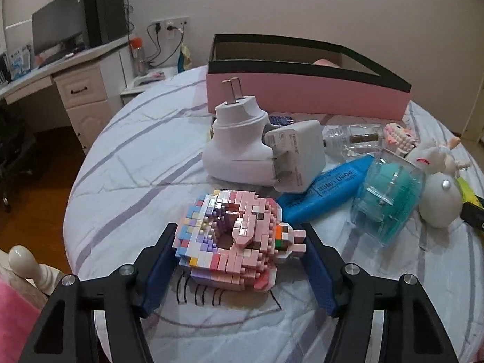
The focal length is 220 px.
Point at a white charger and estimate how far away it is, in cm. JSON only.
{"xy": [295, 158], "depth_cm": 11.7}
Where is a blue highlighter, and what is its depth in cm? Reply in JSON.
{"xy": [325, 189], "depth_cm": 12.7}
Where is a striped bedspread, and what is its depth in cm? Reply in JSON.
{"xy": [130, 168], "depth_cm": 15.4}
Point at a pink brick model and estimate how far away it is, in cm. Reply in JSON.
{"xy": [234, 238], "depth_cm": 9.1}
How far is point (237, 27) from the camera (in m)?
1.113
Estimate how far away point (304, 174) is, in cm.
11.9
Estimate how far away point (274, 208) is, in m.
0.105
